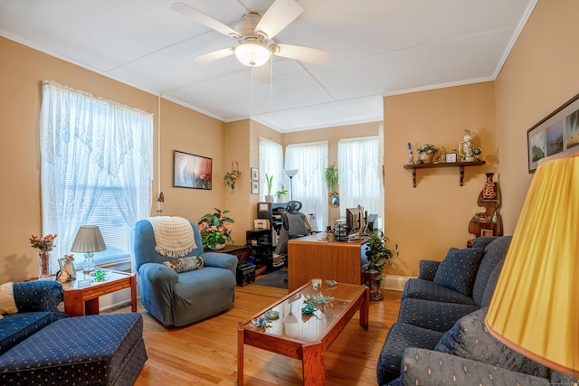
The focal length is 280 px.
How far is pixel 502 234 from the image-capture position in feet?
10.3

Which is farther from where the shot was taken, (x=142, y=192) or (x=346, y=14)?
(x=142, y=192)

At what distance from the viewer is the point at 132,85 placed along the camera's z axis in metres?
3.48

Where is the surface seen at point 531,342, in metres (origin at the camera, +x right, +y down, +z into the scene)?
(0.38, 0.23, 0.43)

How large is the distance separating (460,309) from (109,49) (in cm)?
382

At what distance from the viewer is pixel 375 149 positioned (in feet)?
16.8

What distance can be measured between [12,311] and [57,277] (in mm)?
506

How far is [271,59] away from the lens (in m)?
2.93

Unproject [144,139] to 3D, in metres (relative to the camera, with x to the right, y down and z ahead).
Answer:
(-1.87, -0.69, 3.58)

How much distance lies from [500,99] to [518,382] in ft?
10.5

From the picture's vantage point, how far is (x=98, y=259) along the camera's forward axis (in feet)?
10.2

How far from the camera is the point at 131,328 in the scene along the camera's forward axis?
1.91 meters

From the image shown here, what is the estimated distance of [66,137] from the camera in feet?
9.21

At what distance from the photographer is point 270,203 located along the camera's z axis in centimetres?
500

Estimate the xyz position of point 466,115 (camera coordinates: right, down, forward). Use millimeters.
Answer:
(2234, -983, 3516)

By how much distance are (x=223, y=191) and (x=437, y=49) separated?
12.3 ft

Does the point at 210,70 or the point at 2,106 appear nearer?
the point at 2,106

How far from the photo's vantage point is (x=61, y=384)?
154 centimetres

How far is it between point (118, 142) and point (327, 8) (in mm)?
2702

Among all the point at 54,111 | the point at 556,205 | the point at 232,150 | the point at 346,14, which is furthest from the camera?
the point at 232,150

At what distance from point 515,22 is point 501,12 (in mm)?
237

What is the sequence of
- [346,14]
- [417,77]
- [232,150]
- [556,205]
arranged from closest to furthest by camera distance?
1. [556,205]
2. [346,14]
3. [417,77]
4. [232,150]
